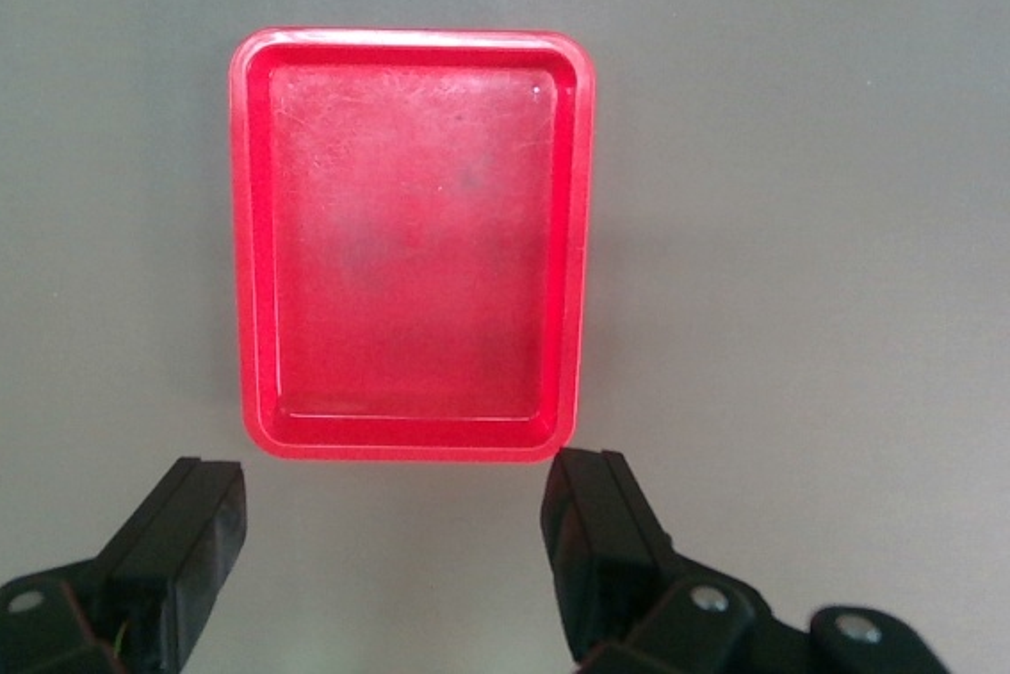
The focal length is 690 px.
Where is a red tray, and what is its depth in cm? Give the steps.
Location: (414, 164)
Opposite edges: (405, 459), (413, 31)
Size in the image = sqrt((413 - 405)^2 + (459 - 31)^2) = 428 px
Real size: about 33.2 cm
Depth = focal length * real size / size in the image = 690 * 33.2 / 428 = 53.5 cm
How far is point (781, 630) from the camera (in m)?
0.125
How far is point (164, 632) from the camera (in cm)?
14.1
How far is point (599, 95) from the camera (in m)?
0.525
